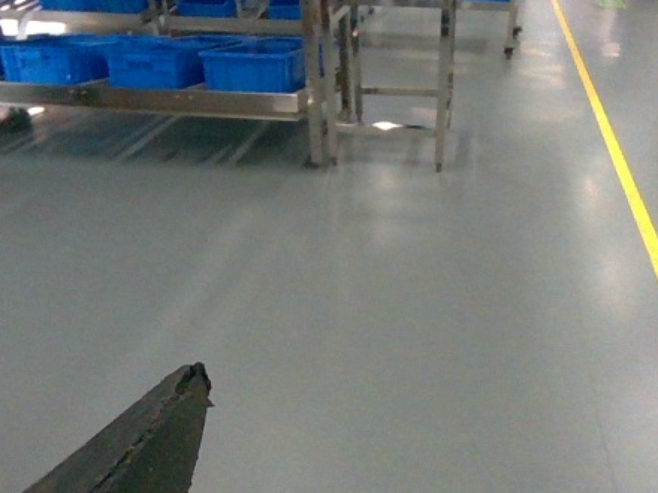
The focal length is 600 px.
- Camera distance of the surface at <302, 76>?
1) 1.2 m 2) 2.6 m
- 2
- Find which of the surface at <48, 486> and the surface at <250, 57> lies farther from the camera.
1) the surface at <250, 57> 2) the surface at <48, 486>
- 1
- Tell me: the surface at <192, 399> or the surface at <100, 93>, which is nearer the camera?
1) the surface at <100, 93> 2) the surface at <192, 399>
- 2
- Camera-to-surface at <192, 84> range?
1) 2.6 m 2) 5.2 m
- 1
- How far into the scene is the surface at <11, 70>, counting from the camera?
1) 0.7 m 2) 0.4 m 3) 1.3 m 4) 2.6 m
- 4
